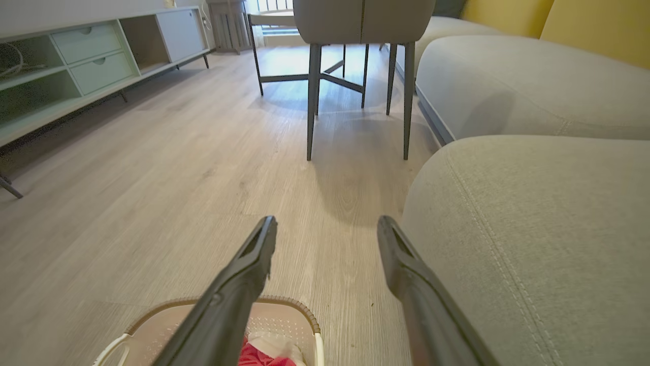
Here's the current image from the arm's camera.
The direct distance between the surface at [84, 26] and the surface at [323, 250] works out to 167.9 cm.
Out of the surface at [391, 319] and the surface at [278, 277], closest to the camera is the surface at [391, 319].
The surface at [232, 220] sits 75.9 cm from the camera.
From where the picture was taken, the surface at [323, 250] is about 65.2 cm away.
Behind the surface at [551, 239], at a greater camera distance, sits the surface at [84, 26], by 101.4 cm.
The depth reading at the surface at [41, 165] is 110.8 cm.
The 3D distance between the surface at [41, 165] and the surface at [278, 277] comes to 133.5 cm.
